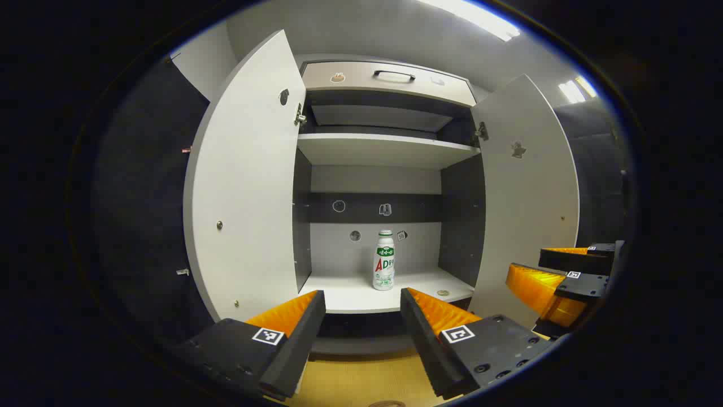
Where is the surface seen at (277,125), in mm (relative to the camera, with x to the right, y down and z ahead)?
(-139, -155, 252)

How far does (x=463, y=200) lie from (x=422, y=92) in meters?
0.386

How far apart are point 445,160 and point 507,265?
15.84 inches

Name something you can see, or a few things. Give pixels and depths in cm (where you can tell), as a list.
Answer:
- small round disc (443, 293): 41.2 cm
- handle (393, 74): 38.1 cm
- coaster (387, 403)
- white bottle (384, 260): 47.0 cm

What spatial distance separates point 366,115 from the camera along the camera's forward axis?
1.822 feet

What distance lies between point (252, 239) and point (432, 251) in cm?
62.9

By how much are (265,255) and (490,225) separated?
0.474 m

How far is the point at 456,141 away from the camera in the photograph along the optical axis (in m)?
0.510

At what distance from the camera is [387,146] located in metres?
0.445

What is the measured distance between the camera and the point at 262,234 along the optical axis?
226 mm

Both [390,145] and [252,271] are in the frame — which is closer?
[252,271]

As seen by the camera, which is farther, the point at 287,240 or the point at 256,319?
the point at 287,240

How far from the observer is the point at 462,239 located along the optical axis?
0.496 meters

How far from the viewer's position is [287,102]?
0.894 ft

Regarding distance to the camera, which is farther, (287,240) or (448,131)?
(448,131)

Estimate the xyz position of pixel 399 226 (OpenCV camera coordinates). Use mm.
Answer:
(141, 84, 636)

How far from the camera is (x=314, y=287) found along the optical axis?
0.471m

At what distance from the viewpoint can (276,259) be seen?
0.269 metres
